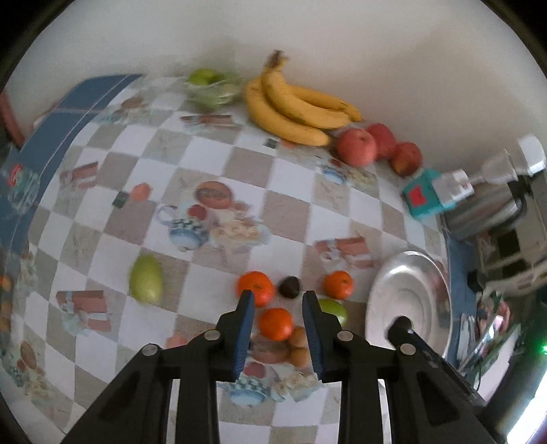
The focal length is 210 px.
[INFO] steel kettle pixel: not visible
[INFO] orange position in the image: (x=276, y=323)
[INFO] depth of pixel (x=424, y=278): 0.320 m
